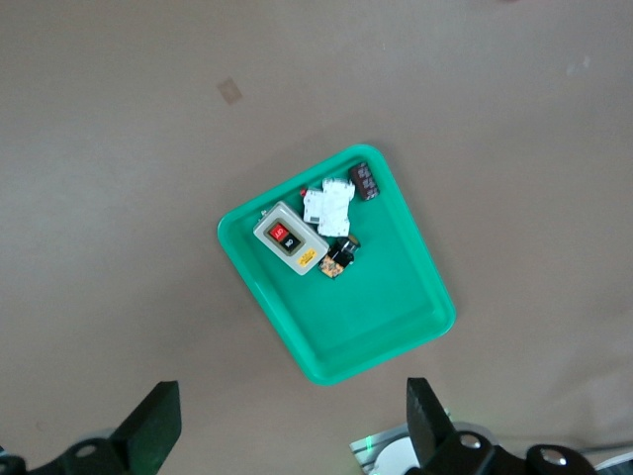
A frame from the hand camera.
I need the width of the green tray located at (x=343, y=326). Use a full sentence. The green tray located at (x=343, y=326) has a width of 26.4 centimetres.
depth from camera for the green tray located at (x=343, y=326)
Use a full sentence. The camera sees the green tray located at (x=343, y=326) at a depth of 63.7 centimetres.
